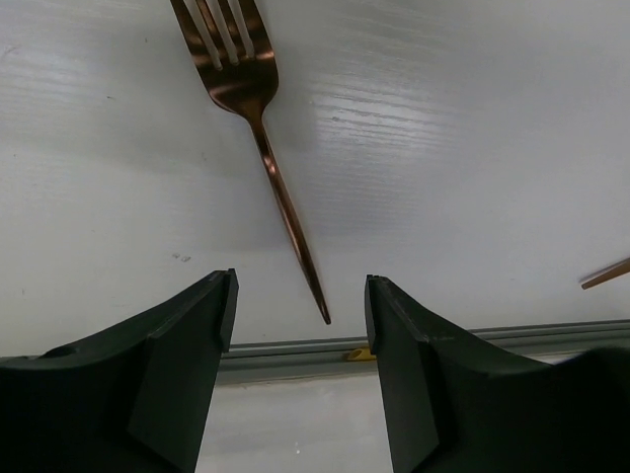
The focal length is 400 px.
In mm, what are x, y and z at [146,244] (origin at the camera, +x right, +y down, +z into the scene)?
(-79, 4, 185)

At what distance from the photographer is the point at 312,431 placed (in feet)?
1.233

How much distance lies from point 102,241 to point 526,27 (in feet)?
0.642

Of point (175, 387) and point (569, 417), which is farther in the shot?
point (175, 387)

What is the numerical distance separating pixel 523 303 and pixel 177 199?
0.261m

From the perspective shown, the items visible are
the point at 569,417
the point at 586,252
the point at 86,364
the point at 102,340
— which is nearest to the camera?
the point at 569,417

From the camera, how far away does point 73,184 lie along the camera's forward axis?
0.512 ft

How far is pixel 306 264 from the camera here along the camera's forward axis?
21.3 centimetres

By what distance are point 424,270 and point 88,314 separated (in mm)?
193

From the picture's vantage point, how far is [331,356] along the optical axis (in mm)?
300

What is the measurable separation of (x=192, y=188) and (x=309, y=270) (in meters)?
0.079

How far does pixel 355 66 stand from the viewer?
0.479ft

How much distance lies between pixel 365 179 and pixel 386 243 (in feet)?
0.160

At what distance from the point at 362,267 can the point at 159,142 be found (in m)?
0.129

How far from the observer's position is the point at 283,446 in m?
0.386

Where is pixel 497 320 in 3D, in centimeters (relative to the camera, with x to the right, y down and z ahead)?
(14.4, 6.6, 31.1)

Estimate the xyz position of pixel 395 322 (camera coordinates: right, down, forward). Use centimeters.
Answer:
(2.1, 2.2, 10.2)

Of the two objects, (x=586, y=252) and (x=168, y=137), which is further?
(x=586, y=252)

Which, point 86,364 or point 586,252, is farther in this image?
point 586,252

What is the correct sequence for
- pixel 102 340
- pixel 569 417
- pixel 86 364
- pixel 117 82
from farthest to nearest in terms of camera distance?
pixel 117 82
pixel 102 340
pixel 86 364
pixel 569 417

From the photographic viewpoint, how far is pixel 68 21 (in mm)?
118

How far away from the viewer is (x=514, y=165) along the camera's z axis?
197 millimetres

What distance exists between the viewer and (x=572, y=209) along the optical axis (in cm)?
23.1
